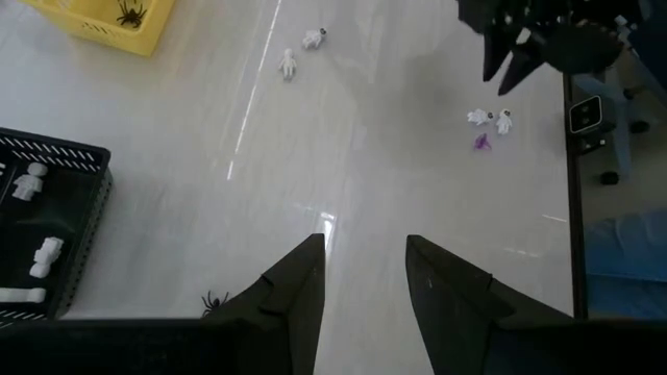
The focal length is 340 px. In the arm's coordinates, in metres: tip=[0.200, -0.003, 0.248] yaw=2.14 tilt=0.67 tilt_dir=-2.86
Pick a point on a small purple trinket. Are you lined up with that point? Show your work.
Small purple trinket: pixel (483, 145)
Going straight down, the gripper lands at: (294, 277)
Offset right in the picture ≈ 0.240 m
Offset up in the picture ≈ 0.167 m
Picture right, in the arm's axes = (cos(yaw), sin(yaw)) = (cos(2.14), sin(2.14)) = (-0.539, 0.842)
Picture up, in the arm's axes = (-sin(yaw), cos(yaw)) = (-0.842, -0.539)
Move = offset right · picture right + offset up · picture up = 0.240 · (-0.539, 0.842) + 0.167 · (-0.842, -0.539) = (-0.270, 0.112) m
New position = tip + move = (0.200, -0.003) + (-0.270, 0.112) = (-0.070, 0.109) m
Length of the move = √((-0.270)² + 0.112²) = 0.292 m
Lined up (within 0.02 m)? 0.292 ≥ 0.02, so no
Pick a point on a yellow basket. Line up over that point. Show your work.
Yellow basket: pixel (75, 16)
Going straight down, the gripper lands at: (294, 277)
Offset right in the picture ≈ -0.216 m
Offset up in the picture ≈ 0.231 m
Picture right, in the arm's axes = (cos(yaw), sin(yaw)) = (cos(2.14), sin(2.14)) = (-0.539, 0.842)
Picture up, in the arm's axes = (-sin(yaw), cos(yaw)) = (-0.842, -0.539)
Move = offset right · picture right + offset up · picture up = -0.216 · (-0.539, 0.842) + 0.231 · (-0.842, -0.539) = (-0.078, -0.306) m
New position = tip + move = (0.200, -0.003) + (-0.078, -0.306) = (0.122, -0.309) m
Length of the move = √((-0.078)² + (-0.306)²) = 0.316 m
Lined up before the move (within 0.02 m)? 0.316 ≥ 0.02, so no
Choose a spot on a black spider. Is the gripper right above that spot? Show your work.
Black spider: pixel (130, 16)
Going straight down, the gripper lands at: (294, 277)
Offset right in the picture ≈ -0.191 m
Offset up in the picture ≈ 0.278 m
Picture right, in the arm's axes = (cos(yaw), sin(yaw)) = (cos(2.14), sin(2.14)) = (-0.539, 0.842)
Picture up, in the arm's axes = (-sin(yaw), cos(yaw)) = (-0.842, -0.539)
Move = offset right · picture right + offset up · picture up = -0.191 · (-0.539, 0.842) + 0.278 · (-0.842, -0.539) = (-0.131, -0.311) m
New position = tip + move = (0.200, -0.003) + (-0.131, -0.311) = (0.069, -0.314) m
Length of the move = √((-0.131)² + (-0.311)²) = 0.337 m
Lined up (within 0.02 m)? 0.337 ≥ 0.02, so no
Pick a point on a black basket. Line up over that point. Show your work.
Black basket: pixel (60, 215)
Going straight down, the gripper lands at: (294, 277)
Offset right in the picture ≈ -0.218 m
Offset up in the picture ≈ 0.054 m
Picture right, in the arm's axes = (cos(yaw), sin(yaw)) = (cos(2.14), sin(2.14)) = (-0.539, 0.842)
Picture up, in the arm's axes = (-sin(yaw), cos(yaw)) = (-0.842, -0.539)
Move = offset right · picture right + offset up · picture up = -0.218 · (-0.539, 0.842) + 0.054 · (-0.842, -0.539) = (0.072, -0.213) m
New position = tip + move = (0.200, -0.003) + (0.072, -0.213) = (0.272, -0.216) m
Length of the move = √(0.072² + (-0.213)²) = 0.225 m
Lined up before the move (within 0.02 m)? 0.225 ≥ 0.02, so no
